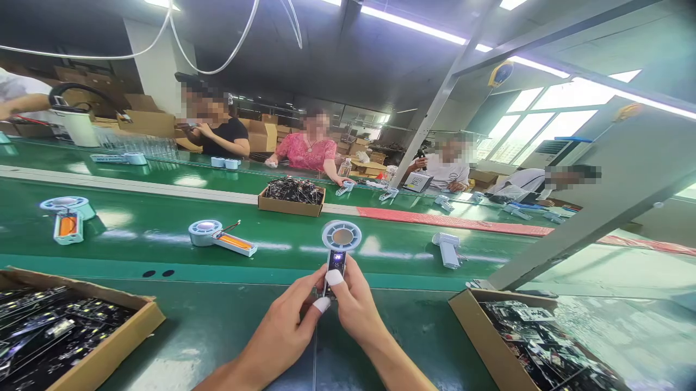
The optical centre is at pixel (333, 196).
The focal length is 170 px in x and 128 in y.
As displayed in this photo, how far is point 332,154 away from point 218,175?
26.84 inches

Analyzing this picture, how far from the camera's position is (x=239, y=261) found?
36.8 centimetres

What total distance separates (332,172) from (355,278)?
832mm

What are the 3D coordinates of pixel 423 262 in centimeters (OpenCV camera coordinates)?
(24.7, 24.2, 47.1)

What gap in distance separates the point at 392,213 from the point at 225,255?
0.605 metres

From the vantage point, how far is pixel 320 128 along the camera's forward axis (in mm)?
1066

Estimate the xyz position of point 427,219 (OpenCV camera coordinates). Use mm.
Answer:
(411, 134, 746)

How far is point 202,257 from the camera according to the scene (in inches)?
14.21

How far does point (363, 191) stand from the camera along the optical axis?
1660 millimetres

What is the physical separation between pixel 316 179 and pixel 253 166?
60.5 cm

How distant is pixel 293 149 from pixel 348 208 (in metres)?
0.735

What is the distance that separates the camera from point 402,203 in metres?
1.232

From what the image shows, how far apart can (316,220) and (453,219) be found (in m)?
0.665

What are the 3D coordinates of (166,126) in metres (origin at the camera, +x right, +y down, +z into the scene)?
(-1.350, -0.748, 1.378)

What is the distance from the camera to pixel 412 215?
744 mm

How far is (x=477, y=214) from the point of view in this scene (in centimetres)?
392.2

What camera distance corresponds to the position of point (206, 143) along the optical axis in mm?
1295

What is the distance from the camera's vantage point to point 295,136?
118.1cm
